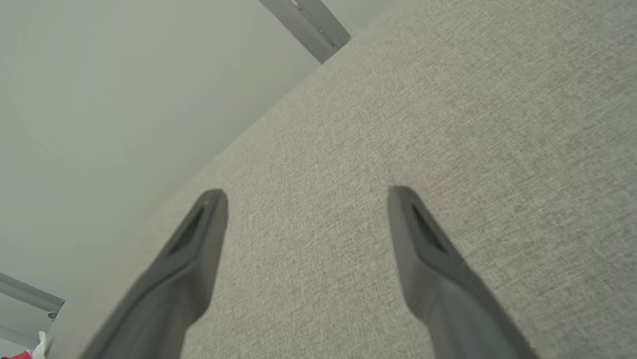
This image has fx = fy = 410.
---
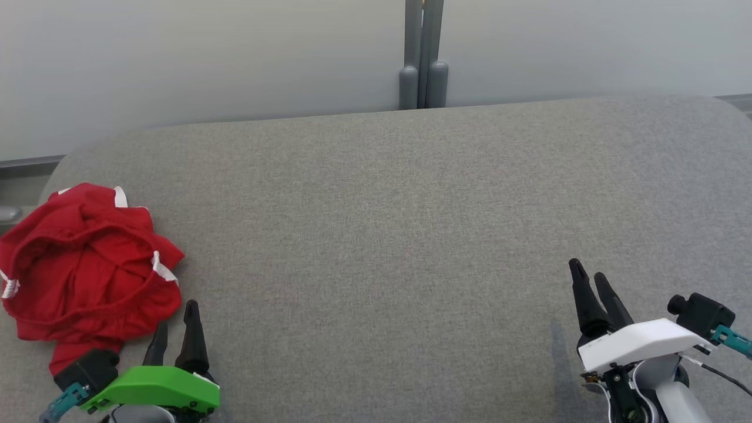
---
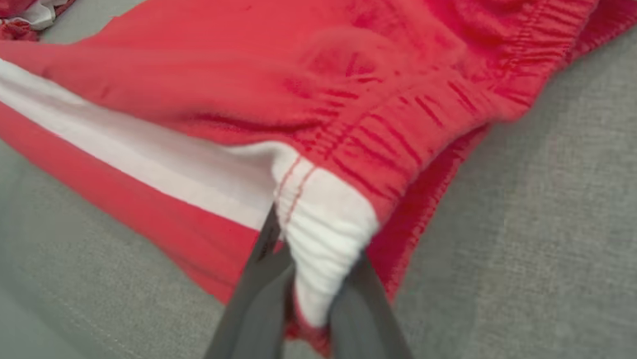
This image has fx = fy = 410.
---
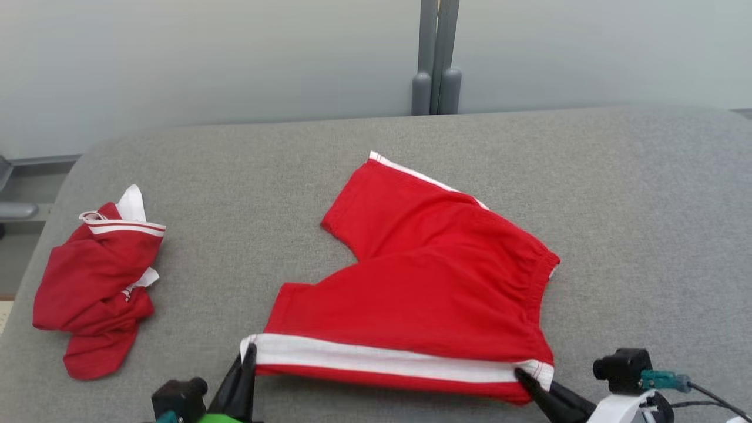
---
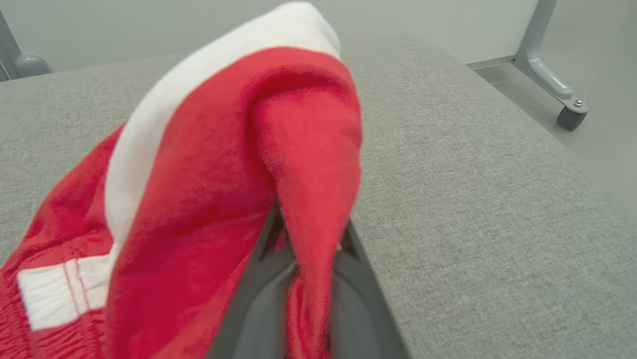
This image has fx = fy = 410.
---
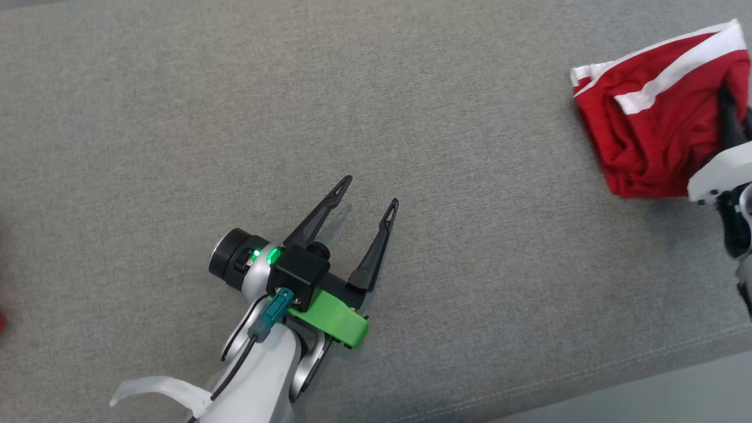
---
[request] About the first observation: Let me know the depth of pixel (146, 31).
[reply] Looks like 67.9 cm.
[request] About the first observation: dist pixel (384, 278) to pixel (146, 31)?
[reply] 65.0 cm or so.
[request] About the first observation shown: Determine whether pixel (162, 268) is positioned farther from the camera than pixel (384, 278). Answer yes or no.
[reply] No.
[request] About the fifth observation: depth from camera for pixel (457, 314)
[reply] Approximately 18.6 cm.
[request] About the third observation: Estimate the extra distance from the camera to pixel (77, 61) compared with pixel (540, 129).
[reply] Depth difference is 2.4 cm.
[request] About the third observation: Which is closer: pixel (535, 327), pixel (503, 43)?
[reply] Pixel (535, 327) is nearer.
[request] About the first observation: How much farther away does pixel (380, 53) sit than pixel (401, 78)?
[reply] It's 4.9 cm deeper.
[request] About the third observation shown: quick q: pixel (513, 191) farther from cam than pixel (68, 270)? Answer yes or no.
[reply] No.
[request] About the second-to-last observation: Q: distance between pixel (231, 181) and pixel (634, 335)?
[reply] Somewhere around 19.7 cm.
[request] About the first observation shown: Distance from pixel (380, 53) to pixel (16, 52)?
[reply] Roughly 68.4 cm.
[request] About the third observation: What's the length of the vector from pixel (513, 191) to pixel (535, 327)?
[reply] Estimated: 4.5 cm.
